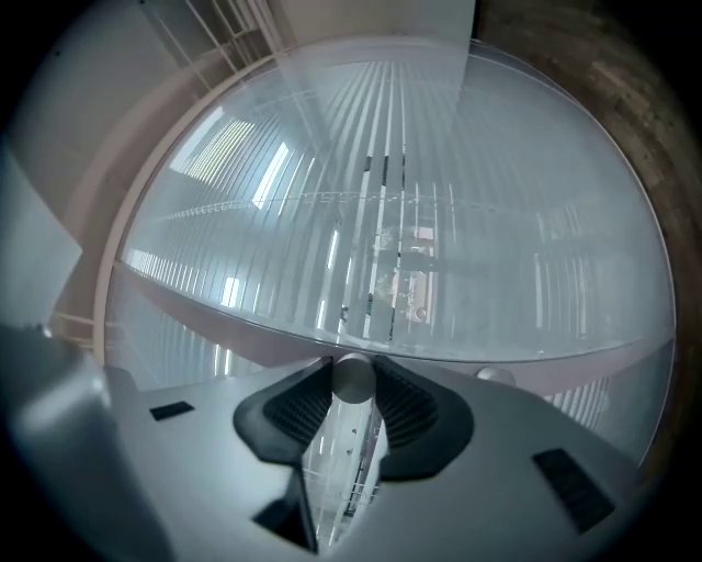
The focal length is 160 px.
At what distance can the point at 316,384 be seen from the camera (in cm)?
8.1

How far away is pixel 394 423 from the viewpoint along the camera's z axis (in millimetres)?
74

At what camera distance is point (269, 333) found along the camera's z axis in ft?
0.414

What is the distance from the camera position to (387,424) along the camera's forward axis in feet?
0.264

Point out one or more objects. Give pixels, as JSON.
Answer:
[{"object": "clear tilt wand", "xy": [346, 449]}]

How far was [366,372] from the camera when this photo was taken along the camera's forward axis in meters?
0.105

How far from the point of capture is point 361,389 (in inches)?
4.11

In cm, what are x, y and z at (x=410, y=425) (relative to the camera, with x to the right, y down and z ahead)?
(2.7, 6.9, 6.0)

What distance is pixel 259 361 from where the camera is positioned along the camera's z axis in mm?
123

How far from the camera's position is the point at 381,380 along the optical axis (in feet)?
0.321
